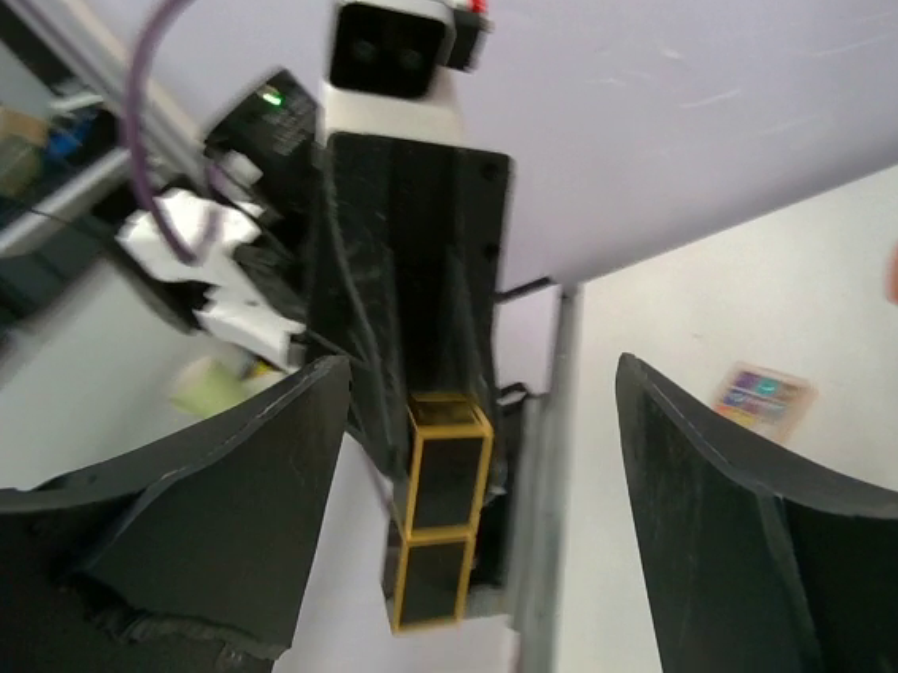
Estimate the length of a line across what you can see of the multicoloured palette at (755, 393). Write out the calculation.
Actual size ≈ 7.1 cm
Edge pixels: (727, 379), (800, 416)
Size in the image = √((800 - 727)² + (416 - 379)²) = 82 px
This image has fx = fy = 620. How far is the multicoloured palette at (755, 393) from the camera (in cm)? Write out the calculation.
Depth = focal length · actual size / size in the image = 620 · 7.1 / 82 = 53.7 cm
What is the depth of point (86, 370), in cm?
216.3
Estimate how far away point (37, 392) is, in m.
2.019
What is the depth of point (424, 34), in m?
0.227
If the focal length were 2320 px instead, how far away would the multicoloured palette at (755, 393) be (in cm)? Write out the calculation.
Depth = focal length · actual size / size in the image = 2320 · 7.1 / 82 = 200.9 cm
